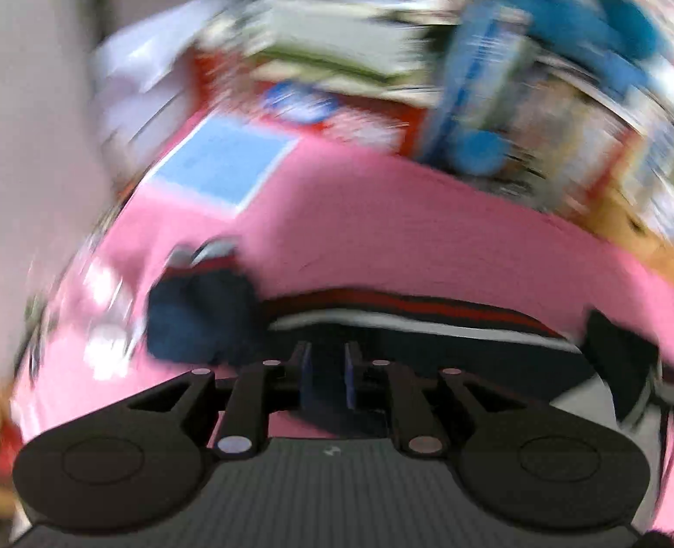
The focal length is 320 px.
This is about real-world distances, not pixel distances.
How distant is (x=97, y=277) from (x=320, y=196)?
26.6 cm

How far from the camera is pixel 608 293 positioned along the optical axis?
35.3 centimetres

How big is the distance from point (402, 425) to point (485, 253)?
1.089 ft

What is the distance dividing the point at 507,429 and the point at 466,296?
273mm

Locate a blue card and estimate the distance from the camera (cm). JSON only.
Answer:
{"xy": [224, 163], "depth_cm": 38.0}

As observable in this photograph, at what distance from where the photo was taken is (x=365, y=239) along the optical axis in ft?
1.112

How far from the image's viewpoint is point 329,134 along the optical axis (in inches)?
16.35

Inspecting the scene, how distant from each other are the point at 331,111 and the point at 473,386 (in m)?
0.389

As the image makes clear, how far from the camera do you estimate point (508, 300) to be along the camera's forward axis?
320 millimetres

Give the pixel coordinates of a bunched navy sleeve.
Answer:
(197,314)

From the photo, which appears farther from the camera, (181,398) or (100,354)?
(100,354)

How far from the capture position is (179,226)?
1.050ft

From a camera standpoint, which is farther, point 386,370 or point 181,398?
point 386,370

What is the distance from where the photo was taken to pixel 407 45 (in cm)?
31.2

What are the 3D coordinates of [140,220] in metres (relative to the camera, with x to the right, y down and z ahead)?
(-0.225, -0.062, 0.320)

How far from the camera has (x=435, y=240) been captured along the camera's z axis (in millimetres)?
353

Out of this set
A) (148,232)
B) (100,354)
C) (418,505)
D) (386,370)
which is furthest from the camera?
(148,232)

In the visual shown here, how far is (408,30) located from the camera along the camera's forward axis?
0.296 metres

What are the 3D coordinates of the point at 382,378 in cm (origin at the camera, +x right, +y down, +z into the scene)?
(1.5, 3.4, 10.2)
